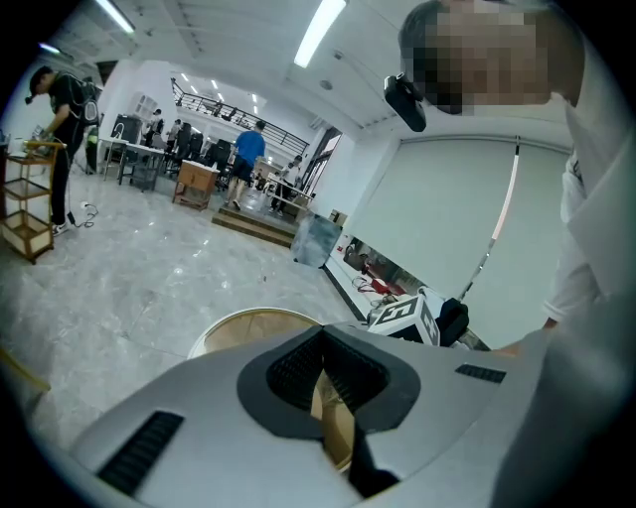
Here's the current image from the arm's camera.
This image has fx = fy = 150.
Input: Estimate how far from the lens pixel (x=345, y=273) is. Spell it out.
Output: two hundred six centimetres
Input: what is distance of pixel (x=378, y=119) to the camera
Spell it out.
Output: two hundred seven centimetres
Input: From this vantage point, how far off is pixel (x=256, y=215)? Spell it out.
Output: two hundred seventy-five centimetres
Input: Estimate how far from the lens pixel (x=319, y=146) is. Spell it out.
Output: four hundred thirty-seven centimetres
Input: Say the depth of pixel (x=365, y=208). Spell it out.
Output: two hundred thirty centimetres
